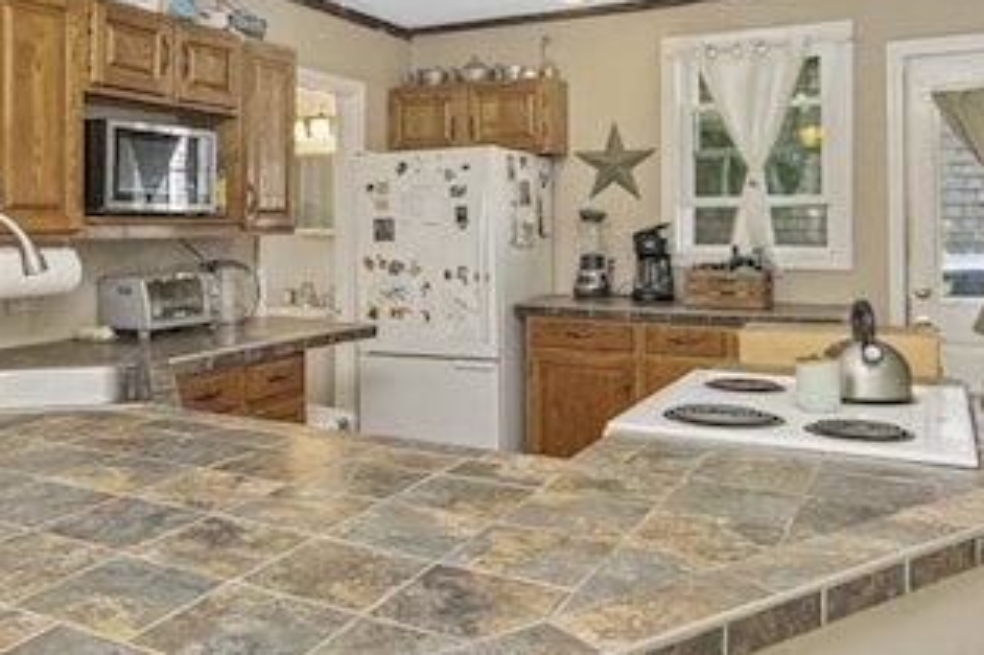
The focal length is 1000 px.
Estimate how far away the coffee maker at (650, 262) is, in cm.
489.5
